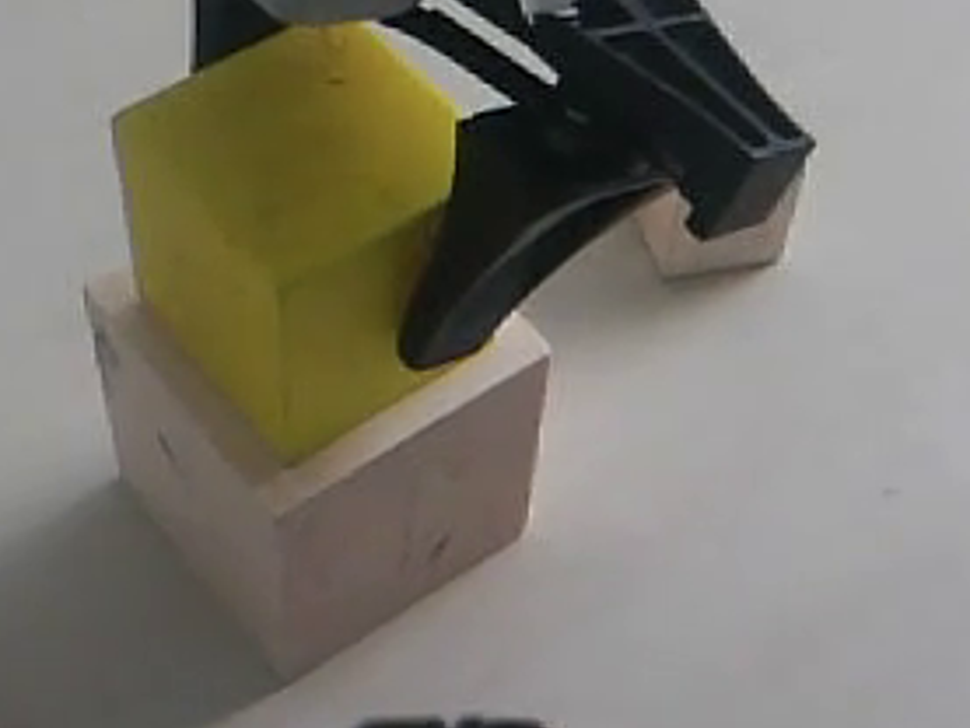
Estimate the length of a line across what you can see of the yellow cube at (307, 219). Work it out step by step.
True size ≈ 8.1 cm
Edge pixels: (223, 59), (401, 397)
Apparent size = √((401 − 223)² + (397 − 59)²) = 382 px
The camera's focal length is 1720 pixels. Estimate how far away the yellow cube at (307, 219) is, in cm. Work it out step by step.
Depth = focal length × true size ÷ apparent size = 1720 × 8.1 ÷ 382 = 36.5 cm
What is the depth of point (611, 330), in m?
0.503
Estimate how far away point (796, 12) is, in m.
0.589
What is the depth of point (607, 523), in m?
0.462
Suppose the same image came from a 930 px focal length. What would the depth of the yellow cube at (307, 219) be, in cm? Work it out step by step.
Depth = focal length × true size ÷ apparent size = 930 × 8.1 ÷ 382 = 19.7 cm
